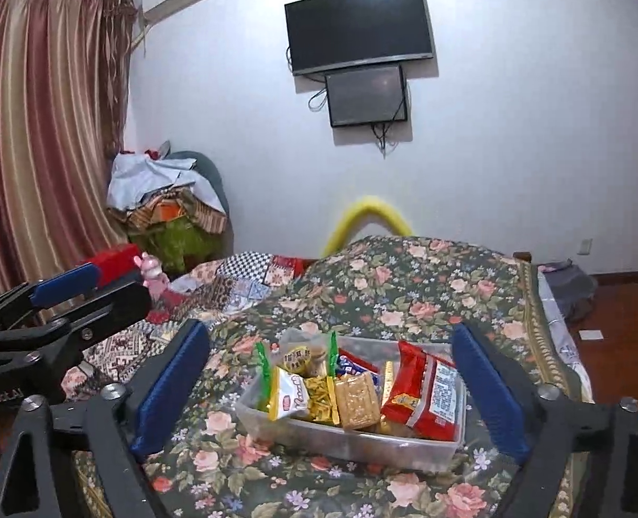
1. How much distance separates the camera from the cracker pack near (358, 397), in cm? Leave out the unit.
29.9
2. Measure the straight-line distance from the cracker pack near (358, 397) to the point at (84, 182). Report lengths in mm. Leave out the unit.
1966
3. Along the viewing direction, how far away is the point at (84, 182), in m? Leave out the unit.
1.517
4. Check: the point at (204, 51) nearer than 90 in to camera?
yes
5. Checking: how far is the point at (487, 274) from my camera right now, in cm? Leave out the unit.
72.3
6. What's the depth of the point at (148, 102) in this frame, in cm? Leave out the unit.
186.8
